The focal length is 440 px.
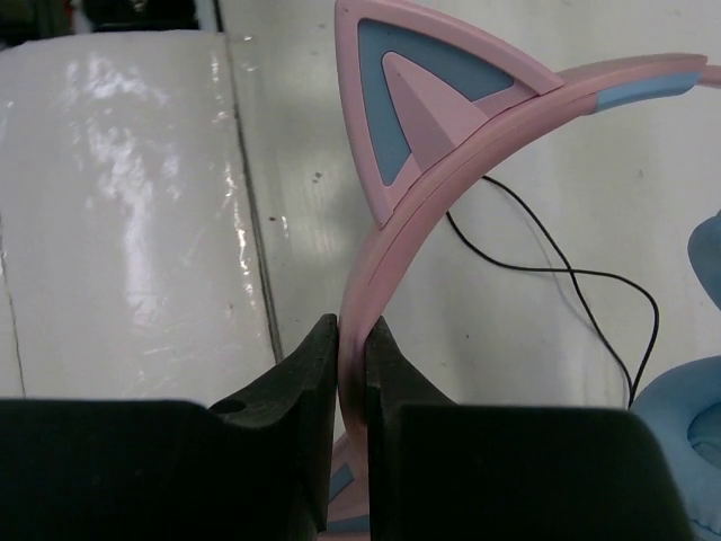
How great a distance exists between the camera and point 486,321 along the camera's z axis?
1.061ft

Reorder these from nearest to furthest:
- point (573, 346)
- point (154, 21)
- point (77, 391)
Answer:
point (77, 391)
point (154, 21)
point (573, 346)

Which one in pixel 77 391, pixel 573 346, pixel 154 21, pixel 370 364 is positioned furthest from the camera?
pixel 573 346

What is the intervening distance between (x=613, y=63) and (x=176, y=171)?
0.262 metres

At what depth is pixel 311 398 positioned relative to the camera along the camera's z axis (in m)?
0.077

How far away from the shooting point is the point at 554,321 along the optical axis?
1.095 feet

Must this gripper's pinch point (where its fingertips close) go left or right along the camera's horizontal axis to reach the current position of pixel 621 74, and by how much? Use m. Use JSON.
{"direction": "right", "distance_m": 0.062}

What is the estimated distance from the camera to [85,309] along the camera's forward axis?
272mm

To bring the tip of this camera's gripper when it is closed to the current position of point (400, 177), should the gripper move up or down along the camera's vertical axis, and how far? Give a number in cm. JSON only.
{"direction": "up", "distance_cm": 4.1}

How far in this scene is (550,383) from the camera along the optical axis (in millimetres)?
329

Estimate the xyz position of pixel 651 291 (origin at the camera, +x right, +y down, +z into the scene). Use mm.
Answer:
(226, 19, 352)

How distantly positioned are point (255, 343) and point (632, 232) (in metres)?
0.303

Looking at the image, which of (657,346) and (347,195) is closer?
(347,195)

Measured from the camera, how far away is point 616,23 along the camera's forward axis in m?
0.364

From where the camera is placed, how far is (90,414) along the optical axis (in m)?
0.033

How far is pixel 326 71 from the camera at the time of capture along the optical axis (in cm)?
31.5

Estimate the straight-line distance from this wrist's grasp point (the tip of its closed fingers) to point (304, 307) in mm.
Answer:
156

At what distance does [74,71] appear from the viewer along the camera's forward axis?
0.281 metres

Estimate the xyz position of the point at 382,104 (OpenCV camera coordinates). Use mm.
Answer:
(3, -38, 103)

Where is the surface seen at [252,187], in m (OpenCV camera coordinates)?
(-0.080, -0.054, 0.300)

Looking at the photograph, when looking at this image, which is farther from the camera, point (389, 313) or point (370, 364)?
point (389, 313)

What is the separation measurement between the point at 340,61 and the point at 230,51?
0.799 ft

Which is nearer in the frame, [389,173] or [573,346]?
[389,173]

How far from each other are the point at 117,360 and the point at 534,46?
1.240 feet

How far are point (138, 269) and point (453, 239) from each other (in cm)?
21.4

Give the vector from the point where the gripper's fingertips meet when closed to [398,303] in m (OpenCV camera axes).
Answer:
(0.025, 0.007, 0.163)

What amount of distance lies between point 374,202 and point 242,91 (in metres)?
0.237
